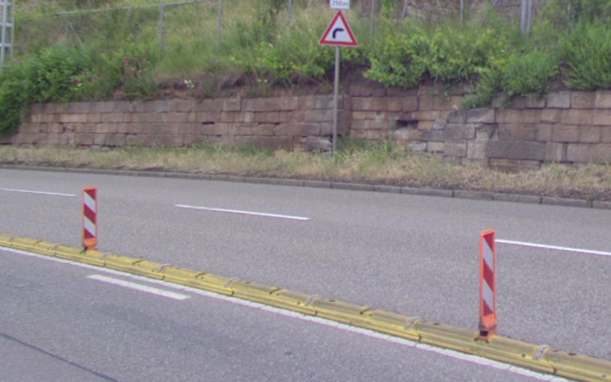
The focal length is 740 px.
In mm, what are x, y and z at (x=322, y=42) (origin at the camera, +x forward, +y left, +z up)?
(15126, -360, 2933)

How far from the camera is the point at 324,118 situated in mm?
15767

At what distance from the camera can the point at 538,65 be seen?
1222 cm

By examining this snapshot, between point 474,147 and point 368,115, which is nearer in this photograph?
point 474,147

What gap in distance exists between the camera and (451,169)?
42.8 ft

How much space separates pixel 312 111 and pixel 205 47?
20.1 feet

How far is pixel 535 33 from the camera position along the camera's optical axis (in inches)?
543

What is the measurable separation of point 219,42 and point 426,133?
7.22 meters

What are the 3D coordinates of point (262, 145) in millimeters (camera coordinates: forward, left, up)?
(16945, 919, 1000)

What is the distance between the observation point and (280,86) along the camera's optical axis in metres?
17.1

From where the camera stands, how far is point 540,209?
10.6 meters

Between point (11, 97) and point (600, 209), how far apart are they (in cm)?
1868

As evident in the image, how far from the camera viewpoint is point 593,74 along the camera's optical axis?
37.1 ft

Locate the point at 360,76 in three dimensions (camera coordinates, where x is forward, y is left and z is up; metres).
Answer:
(15.84, -1.18, 2.39)

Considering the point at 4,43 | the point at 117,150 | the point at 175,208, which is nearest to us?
the point at 175,208

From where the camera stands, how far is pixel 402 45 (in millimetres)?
15133

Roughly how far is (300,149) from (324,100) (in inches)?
47.0

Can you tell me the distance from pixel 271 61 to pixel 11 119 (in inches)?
411

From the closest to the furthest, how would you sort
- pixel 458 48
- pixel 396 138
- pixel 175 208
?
pixel 175 208, pixel 458 48, pixel 396 138

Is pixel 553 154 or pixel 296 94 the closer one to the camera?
pixel 553 154

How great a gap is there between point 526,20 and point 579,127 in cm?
341

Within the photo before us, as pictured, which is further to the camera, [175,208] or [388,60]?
[388,60]

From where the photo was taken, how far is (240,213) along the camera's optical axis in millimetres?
11557
